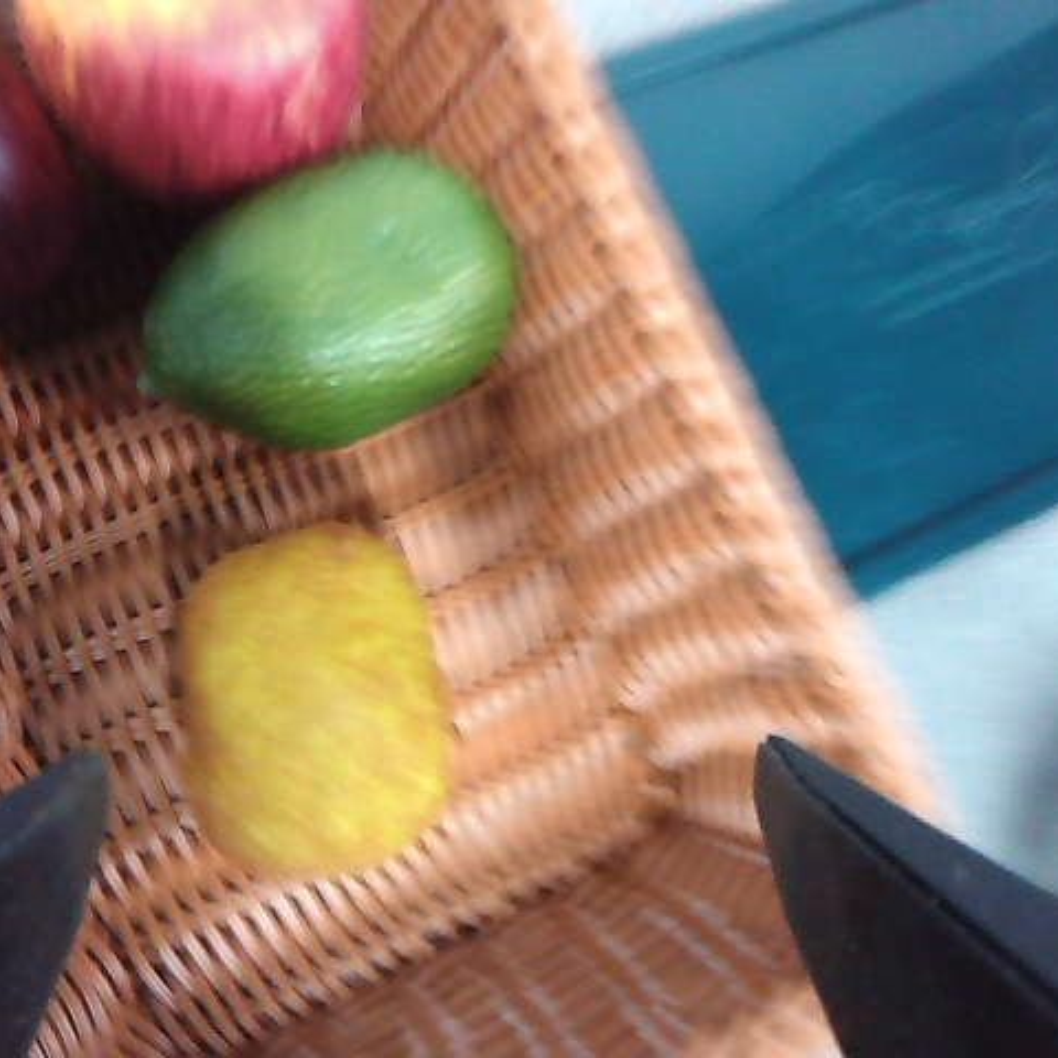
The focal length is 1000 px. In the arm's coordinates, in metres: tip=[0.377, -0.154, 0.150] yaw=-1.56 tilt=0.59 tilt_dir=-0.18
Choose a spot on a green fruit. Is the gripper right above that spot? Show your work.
Green fruit: at (333, 298)
Going straight down, the gripper lands at: (396, 767)
Offset right in the image ≈ -0.013 m
Offset up in the image ≈ 0.091 m
Image right, in the arm's axes = (cos(yaw), sin(yaw)) = (cos(-1.56), sin(-1.56)) = (0.011, -1.000)
Image up, in the arm's axes = (-sin(yaw), cos(yaw)) = (1.000, 0.011)
Move = offset right × image right + offset up × image up = -0.013 × (0.011, -1.000) + 0.091 × (1.000, 0.011) = (0.091, 0.014) m
Target = tip + move = (0.377, -0.154) + (0.091, 0.014) = (0.468, -0.140) m
Length of the move = √(0.091² + 0.014²) = 0.092 m
Lined up (within 0.02 m)? 0.092 ≥ 0.02, so no
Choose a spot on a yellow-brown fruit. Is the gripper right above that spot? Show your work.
Yellow-brown fruit: at (316, 697)
Going straight down, the gripper lands at: (396, 767)
Offset right in the image ≈ -0.015 m
Offset up in the image ≈ 0.013 m
Image right, in the arm's axes = (cos(yaw), sin(yaw)) = (cos(-1.56), sin(-1.56)) = (0.011, -1.000)
Image up, in the arm's axes = (-sin(yaw), cos(yaw)) = (1.000, 0.011)
Move = offset right × image right + offset up × image up = -0.015 × (0.011, -1.000) + 0.013 × (1.000, 0.011) = (0.013, 0.015) m
Target = tip + move = (0.377, -0.154) + (0.013, 0.015) = (0.390, -0.139) m
Length of the move = √(0.013² + 0.015²) = 0.01985 m
Lined up (within 0.02 m)? 0.01985 < 0.02, so yes
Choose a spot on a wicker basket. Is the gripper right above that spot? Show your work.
Wicker basket: at (598, 554)
Going straight down, the gripper lands at: (396, 767)
Offset right in the image ≈ 0.051 m
Offset up in the image ≈ 0.048 m
Image right, in the arm's axes = (cos(yaw), sin(yaw)) = (cos(-1.56), sin(-1.56)) = (0.011, -1.000)
Image up, in the arm's axes = (-sin(yaw), cos(yaw)) = (1.000, 0.011)
Move = offset right × image right + offset up × image up = 0.051 × (0.011, -1.000) + 0.048 × (1.000, 0.011) = (0.049, -0.050) m
Target = tip + move = (0.377, -0.154) + (0.049, -0.050) = (0.426, -0.204) m
Length of the move = √(0.049² + (-0.050)²) = 0.070 m
Lined up (within 0.02 m)? 0.070 ≥ 0.02, so no
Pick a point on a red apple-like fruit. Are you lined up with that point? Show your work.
Red apple-like fruit: at (190, 78)
Going straight down, the gripper lands at: (396, 767)
Offset right in the image ≈ -0.041 m
Offset up in the image ≈ 0.126 m
Image right, in the arm's axes = (cos(yaw), sin(yaw)) = (cos(-1.56), sin(-1.56)) = (0.011, -1.000)
Image up, in the arm's axes = (-sin(yaw), cos(yaw)) = (1.000, 0.011)
Move = offset right × image right + offset up × image up = -0.041 × (0.011, -1.000) + 0.126 × (1.000, 0.011) = (0.126, 0.042) m
Target = tip + move = (0.377, -0.154) + (0.126, 0.042) = (0.503, -0.112) m
Length of the move = √(0.126² + 0.042²) = 0.133 m
Lined up (within 0.02 m)? 0.133 ≥ 0.02, so no
